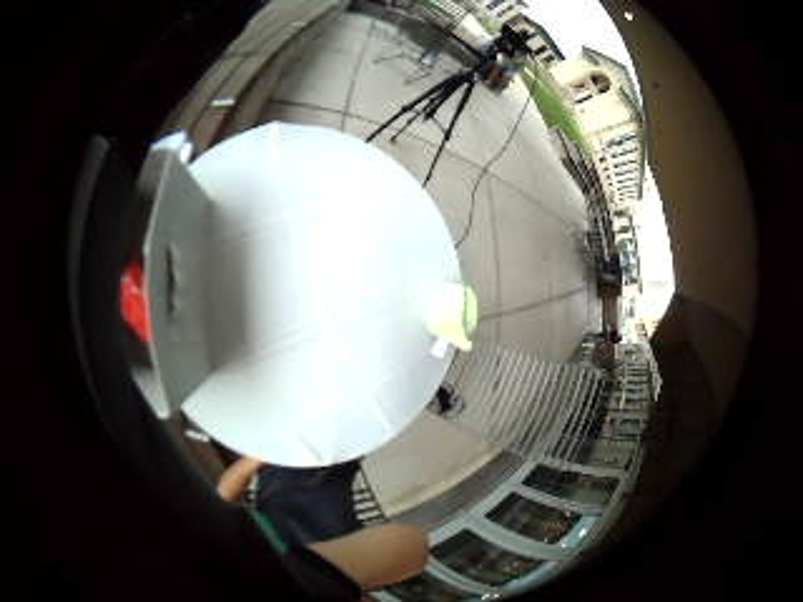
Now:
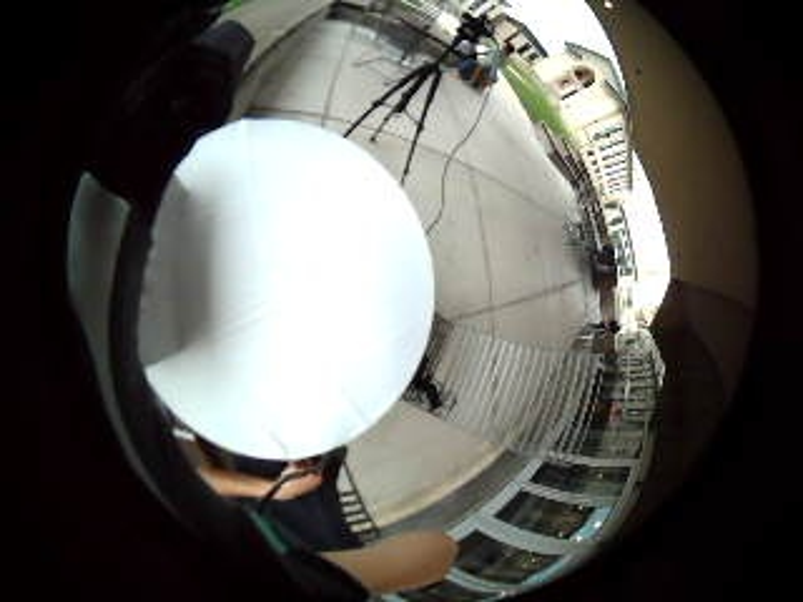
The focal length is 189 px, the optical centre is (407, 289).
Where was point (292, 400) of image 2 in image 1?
[327, 414]
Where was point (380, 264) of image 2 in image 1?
[415, 286]
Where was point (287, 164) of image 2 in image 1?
[324, 177]
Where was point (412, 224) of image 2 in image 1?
[446, 246]
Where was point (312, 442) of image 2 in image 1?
[342, 450]
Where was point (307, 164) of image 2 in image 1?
[346, 178]
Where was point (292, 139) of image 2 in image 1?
[328, 148]
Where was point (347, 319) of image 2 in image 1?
[383, 339]
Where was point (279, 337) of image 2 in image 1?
[318, 358]
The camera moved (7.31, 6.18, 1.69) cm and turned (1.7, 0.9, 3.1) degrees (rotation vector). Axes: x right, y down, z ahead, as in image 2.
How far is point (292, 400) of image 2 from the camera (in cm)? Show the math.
Match in image 1: (327, 414)
Lens distortion: too large to triangulate
Estimated depth: about 31.0 cm
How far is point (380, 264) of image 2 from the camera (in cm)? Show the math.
Match in image 1: (415, 286)
Lens distortion: small
Corrected for the turn = (415, 286) rotated by (-1.7, -0.9, -3.1) degrees = (412, 291)
Parallax in x = 412 - 380 = 32 px
Pixels from centre = 412 - 407 = 5 px
Depth = (focal length * move right - pixels from centre * move ahead) / parallax = (189 * 7.31 - 5 * 1.69) / 32 = (1381.59 - 8.45) / 32 = 1373.14 / 32 = 42.9 cm
